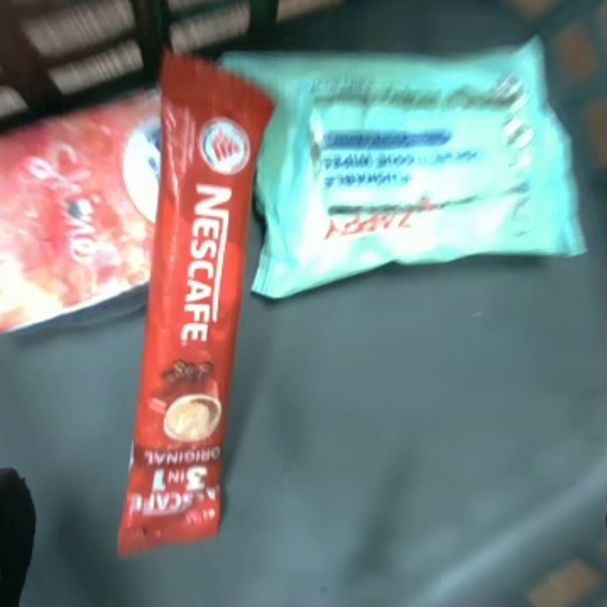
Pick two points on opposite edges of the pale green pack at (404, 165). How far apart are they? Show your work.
Real size ≈ 7.1 cm
Endpoints: (390, 56), (418, 262)
Apparent size = √((418 - 390)² + (262 - 56)²) = 208 px
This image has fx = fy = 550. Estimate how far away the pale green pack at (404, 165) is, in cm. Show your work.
Distance = focal length · real size / apparent size = 550 · 7.1 / 208 = 18.8 cm
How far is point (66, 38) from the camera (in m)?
0.138
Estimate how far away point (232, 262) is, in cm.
16.6
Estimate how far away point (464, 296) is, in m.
0.217
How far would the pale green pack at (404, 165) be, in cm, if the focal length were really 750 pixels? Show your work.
Distance = focal length · real size / apparent size = 750 · 7.1 / 208 = 25.6 cm
